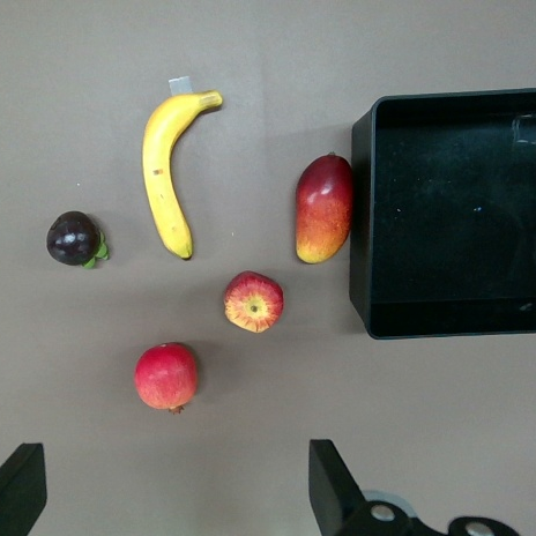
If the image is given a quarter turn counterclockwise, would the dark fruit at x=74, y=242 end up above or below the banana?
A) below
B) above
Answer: A
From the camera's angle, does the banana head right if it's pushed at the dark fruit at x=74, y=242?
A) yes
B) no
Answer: B
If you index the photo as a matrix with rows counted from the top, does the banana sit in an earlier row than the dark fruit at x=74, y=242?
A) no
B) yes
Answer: B
